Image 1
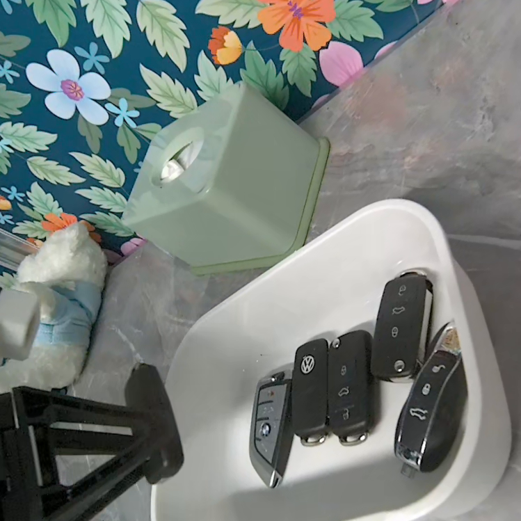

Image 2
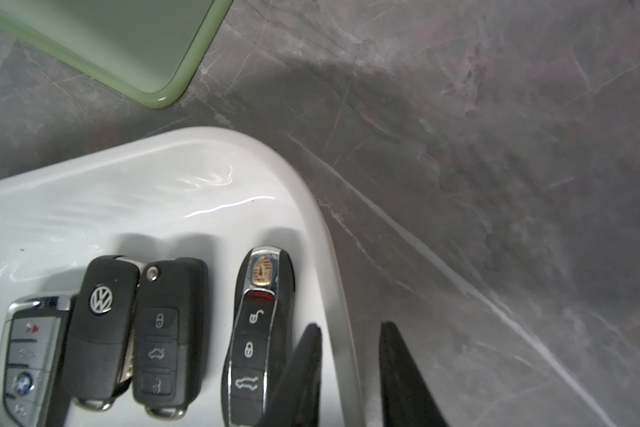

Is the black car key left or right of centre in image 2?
Left.
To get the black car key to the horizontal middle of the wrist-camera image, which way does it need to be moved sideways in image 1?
Left.
